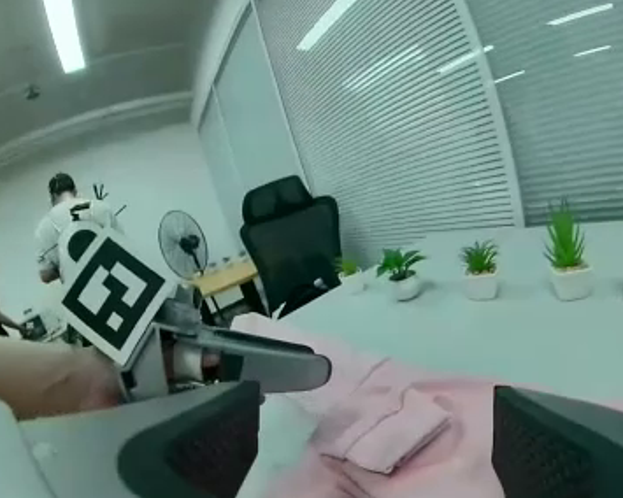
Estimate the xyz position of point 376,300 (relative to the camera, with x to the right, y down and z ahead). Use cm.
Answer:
(12.9, 10.5, 51.6)

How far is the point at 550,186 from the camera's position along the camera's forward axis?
20.79 inches

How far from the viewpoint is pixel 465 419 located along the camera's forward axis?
0.172 meters

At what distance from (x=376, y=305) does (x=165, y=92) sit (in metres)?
3.585

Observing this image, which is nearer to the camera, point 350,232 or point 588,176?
point 588,176

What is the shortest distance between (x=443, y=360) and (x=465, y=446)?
0.428ft

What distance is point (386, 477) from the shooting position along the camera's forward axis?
5.85 inches

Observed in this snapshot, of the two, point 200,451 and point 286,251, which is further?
point 286,251

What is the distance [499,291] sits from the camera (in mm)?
349

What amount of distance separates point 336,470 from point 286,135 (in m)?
1.643

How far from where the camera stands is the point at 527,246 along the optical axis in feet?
1.519

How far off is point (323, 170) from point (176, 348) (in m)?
1.315

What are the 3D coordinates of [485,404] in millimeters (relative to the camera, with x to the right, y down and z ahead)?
(148, 140, 180)

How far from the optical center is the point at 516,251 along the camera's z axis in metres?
0.458

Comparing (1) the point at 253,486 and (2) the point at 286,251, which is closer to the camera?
(1) the point at 253,486

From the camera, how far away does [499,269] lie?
0.424m

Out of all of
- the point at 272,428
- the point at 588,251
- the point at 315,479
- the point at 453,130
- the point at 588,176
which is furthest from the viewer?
the point at 453,130

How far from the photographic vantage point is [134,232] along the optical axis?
306.4cm

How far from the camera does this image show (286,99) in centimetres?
143.1

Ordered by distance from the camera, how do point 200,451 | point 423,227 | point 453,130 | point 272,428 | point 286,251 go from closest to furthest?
point 200,451 < point 272,428 < point 453,130 < point 423,227 < point 286,251

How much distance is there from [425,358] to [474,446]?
0.483ft

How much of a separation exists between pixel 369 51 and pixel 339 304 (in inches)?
36.82

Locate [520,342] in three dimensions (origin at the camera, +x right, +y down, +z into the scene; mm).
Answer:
(234, 109, 232)
